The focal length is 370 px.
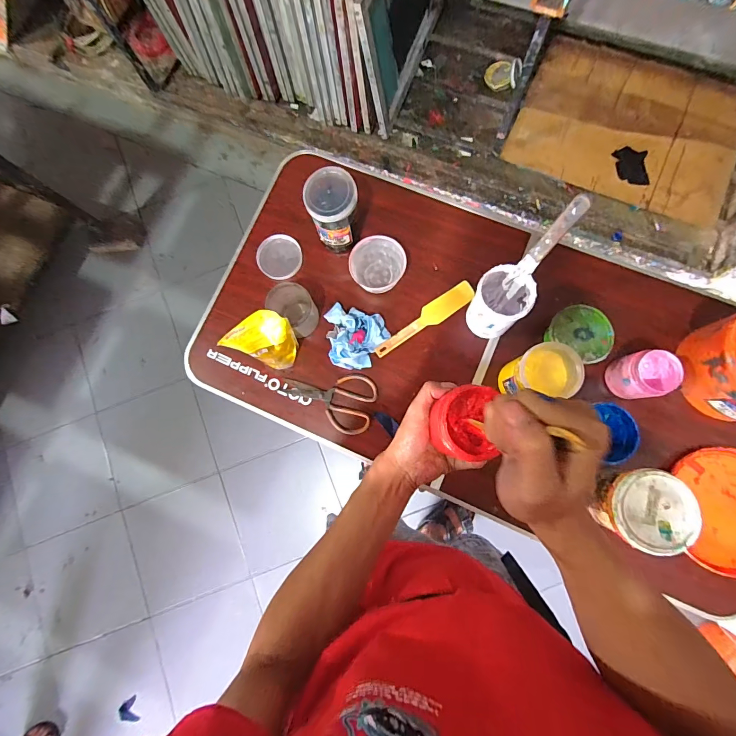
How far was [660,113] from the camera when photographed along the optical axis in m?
1.431

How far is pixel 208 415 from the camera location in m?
1.499

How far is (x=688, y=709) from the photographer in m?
0.263

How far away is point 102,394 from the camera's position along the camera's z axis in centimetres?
153.7

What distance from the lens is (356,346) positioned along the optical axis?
746 mm

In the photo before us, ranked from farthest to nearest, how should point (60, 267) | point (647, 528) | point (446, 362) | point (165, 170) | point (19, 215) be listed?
point (165, 170), point (60, 267), point (19, 215), point (446, 362), point (647, 528)

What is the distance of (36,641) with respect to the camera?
53.47 inches

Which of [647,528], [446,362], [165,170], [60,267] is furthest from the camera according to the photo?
[165,170]

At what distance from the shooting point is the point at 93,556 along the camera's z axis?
1408 mm

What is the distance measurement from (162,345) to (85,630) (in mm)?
1092

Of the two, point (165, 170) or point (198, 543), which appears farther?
point (165, 170)

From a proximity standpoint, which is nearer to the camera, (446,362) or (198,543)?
(446,362)

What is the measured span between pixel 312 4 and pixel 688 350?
1340 millimetres

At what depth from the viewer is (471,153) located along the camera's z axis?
58.96 inches

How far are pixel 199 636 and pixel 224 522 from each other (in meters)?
0.393

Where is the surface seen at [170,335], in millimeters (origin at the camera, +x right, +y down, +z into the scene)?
(-840, -138, 1578)

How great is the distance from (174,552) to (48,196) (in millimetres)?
1395

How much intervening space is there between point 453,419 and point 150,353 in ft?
4.989

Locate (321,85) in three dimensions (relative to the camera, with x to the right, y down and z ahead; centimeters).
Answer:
(-16.9, -102.5, 134.8)

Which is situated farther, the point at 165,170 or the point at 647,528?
the point at 165,170

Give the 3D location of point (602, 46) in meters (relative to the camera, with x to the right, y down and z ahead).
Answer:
(0.936, -1.283, 1.478)

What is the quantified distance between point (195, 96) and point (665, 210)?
190.9 cm

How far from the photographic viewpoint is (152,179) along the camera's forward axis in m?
1.642
